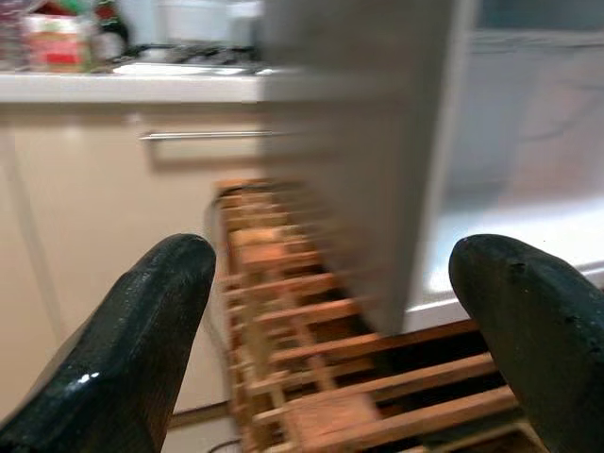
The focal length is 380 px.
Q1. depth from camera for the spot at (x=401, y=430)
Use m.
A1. 0.251 metres.

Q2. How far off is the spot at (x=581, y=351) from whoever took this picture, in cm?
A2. 6.0 centimetres.

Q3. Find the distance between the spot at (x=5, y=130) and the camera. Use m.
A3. 0.547 metres.

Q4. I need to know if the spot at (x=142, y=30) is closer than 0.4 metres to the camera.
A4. No.

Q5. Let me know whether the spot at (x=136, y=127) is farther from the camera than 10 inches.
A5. Yes.

